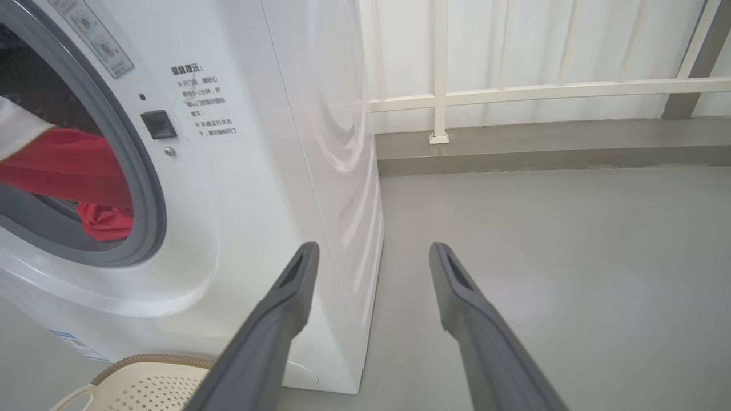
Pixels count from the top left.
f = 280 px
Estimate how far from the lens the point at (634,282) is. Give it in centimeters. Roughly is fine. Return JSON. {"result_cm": 61}
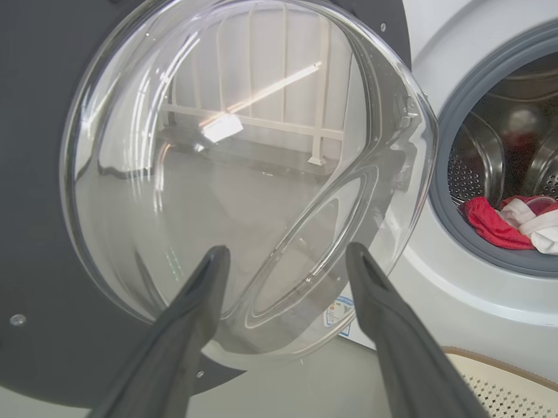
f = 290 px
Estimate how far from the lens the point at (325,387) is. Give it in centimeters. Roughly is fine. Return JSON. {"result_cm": 55}
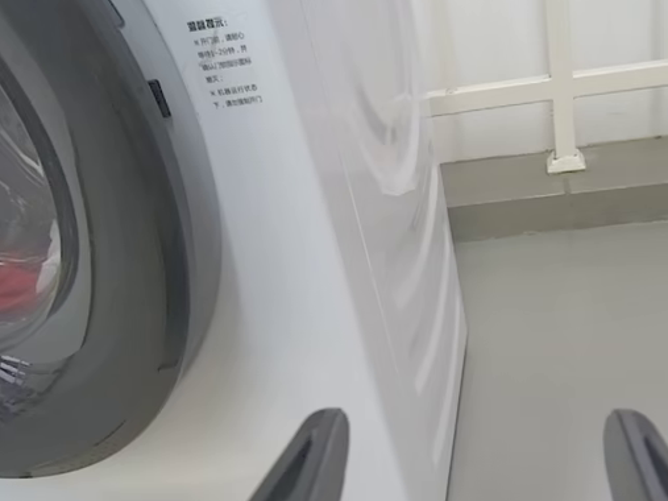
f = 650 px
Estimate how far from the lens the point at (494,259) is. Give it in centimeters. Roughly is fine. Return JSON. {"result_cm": 125}
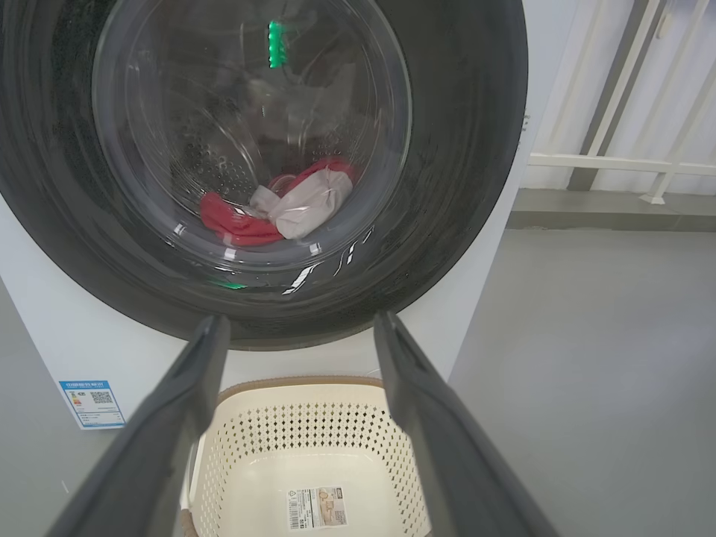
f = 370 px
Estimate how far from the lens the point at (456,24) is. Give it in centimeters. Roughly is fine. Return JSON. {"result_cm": 33}
